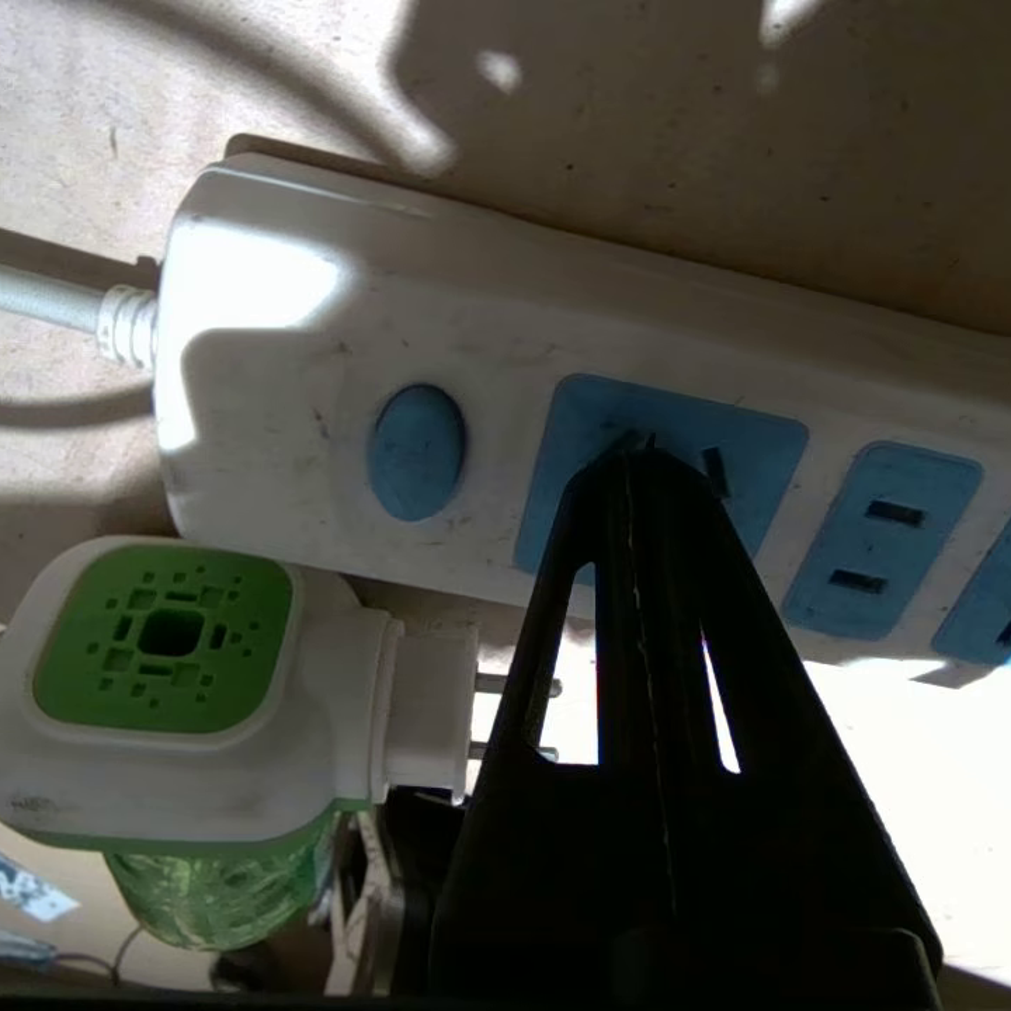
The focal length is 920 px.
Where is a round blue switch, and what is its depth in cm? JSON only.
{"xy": [414, 444], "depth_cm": 12.5}
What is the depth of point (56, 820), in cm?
12.5
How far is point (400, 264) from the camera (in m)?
0.11
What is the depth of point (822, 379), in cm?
11.9
